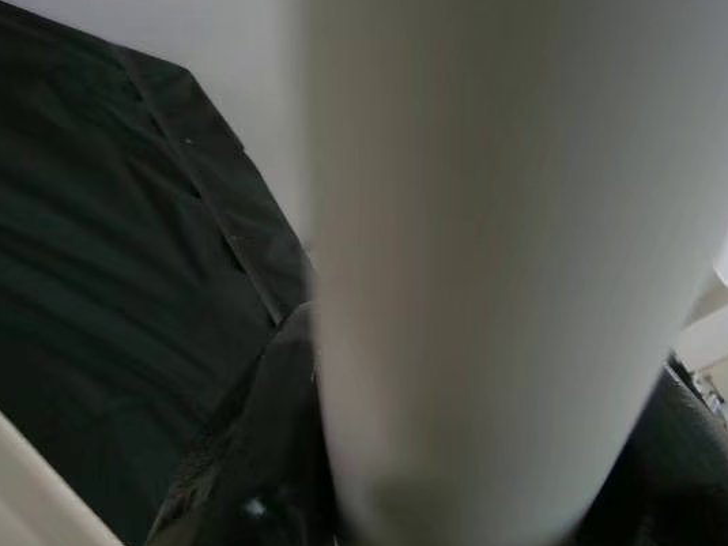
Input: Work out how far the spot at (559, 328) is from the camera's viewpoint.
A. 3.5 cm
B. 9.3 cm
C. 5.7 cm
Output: C
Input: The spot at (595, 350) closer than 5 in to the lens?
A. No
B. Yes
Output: B
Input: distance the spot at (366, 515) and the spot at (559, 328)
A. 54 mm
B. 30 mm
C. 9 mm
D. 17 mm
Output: B
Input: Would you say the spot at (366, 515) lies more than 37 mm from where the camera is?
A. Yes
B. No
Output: A
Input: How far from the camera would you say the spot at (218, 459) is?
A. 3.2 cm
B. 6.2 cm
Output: B
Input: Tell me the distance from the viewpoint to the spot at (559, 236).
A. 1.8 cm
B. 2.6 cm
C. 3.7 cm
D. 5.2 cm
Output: D
